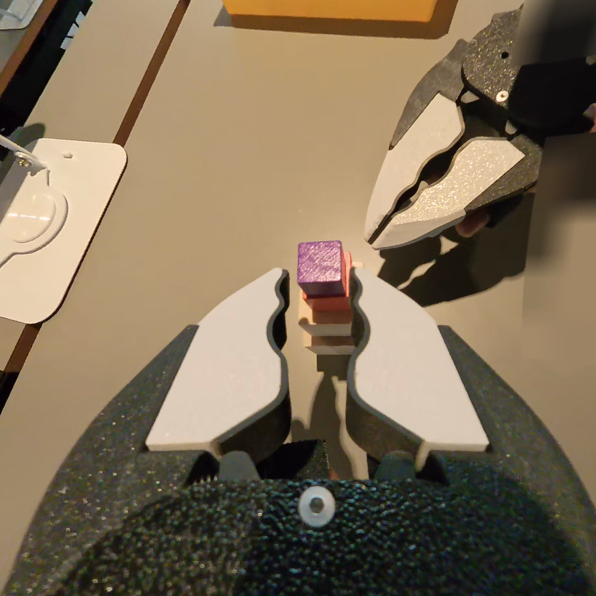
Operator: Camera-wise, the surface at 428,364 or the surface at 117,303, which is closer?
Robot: the surface at 428,364
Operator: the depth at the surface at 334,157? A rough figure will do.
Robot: 31 centimetres
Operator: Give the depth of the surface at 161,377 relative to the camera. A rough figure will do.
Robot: 8 centimetres
